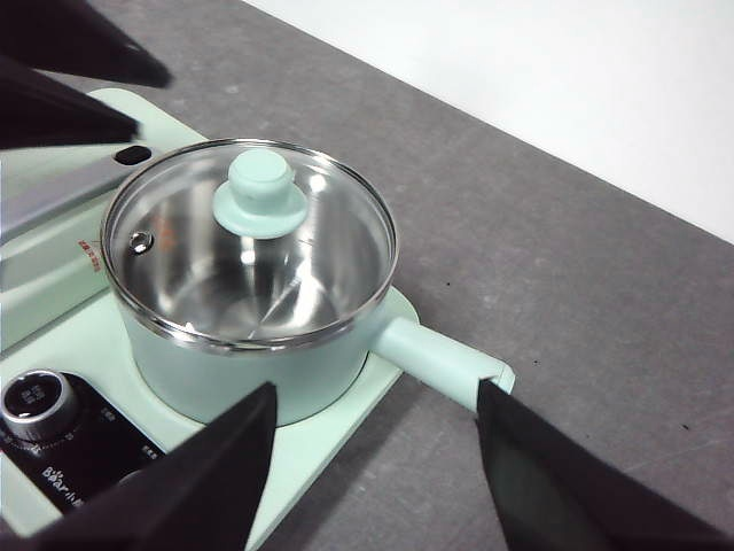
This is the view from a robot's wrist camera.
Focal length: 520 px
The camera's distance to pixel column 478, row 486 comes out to thirty-six centimetres.
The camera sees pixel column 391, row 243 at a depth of thirty centimetres.
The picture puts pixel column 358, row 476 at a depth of thirty-five centimetres.
